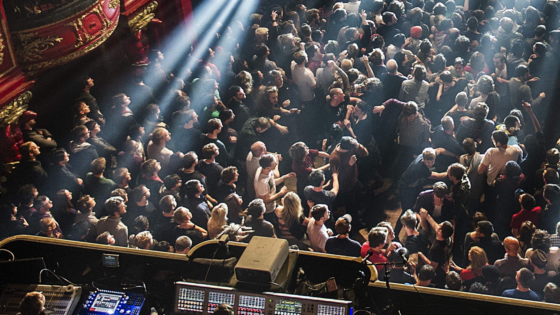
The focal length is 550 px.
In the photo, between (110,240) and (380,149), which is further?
(380,149)

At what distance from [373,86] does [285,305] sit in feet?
15.7

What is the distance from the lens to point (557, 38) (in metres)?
10.6

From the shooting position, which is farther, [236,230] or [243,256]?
[236,230]

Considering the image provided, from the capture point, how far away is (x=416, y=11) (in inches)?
462

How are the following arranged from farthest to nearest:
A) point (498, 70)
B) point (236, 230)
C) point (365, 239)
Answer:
point (498, 70) → point (365, 239) → point (236, 230)

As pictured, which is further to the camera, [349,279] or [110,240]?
[110,240]

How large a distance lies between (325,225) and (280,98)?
3.53 metres

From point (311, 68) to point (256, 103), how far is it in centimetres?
184

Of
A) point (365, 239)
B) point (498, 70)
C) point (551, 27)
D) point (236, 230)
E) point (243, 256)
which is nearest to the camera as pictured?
point (243, 256)

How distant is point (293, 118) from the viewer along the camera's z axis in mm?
9484

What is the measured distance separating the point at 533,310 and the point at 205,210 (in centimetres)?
384

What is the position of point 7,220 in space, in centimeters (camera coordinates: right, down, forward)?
(-338, 78, 676)

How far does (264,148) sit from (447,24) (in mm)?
6008

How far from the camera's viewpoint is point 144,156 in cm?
807

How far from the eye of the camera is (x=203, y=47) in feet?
40.1

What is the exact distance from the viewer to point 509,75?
1001 centimetres

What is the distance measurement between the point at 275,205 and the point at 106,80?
533 centimetres

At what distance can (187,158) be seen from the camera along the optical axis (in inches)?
287

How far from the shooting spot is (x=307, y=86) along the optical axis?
9656 mm

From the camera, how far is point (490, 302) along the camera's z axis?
16.0 ft

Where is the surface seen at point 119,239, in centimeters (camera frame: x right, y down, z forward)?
(-192, 99, 654)

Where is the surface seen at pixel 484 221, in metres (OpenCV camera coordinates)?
(2.33, 0.73, 6.21)
